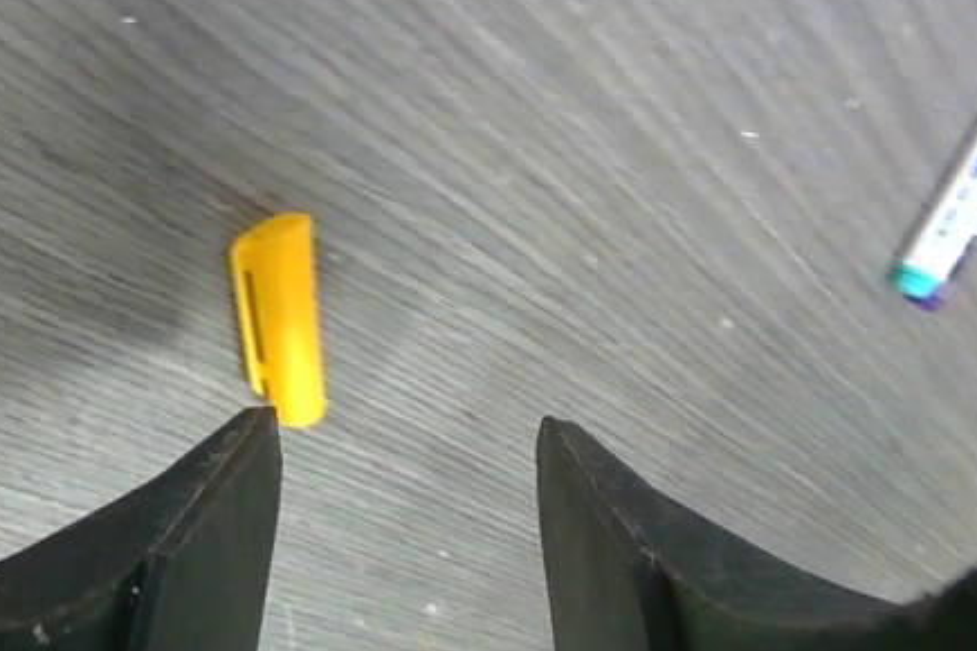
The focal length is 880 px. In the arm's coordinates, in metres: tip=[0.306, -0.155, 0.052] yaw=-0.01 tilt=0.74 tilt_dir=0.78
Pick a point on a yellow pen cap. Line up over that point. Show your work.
Yellow pen cap: pixel (275, 266)
Spot straight below the gripper: (325, 369)
Error right in the image ≈ -0.009 m
Error up in the image ≈ 0.022 m
Image right, in the arm's axes = (cos(yaw), sin(yaw)) = (cos(-0.01), sin(-0.01)) = (1.000, -0.010)
Image up, in the arm's axes = (-sin(yaw), cos(yaw)) = (0.010, 1.000)
Move = error right × image right + error up × image up = -0.009 × (1.000, -0.010) + 0.022 × (0.010, 1.000) = (-0.009, 0.022) m
Target = tip + move = (0.306, -0.155) + (-0.009, 0.022) = (0.297, -0.133) m
Distance to move = √((-0.009)² + 0.022²) = 0.024 m
Already lined up (within 0.02 m)? 0.024 ≥ 0.02, so no
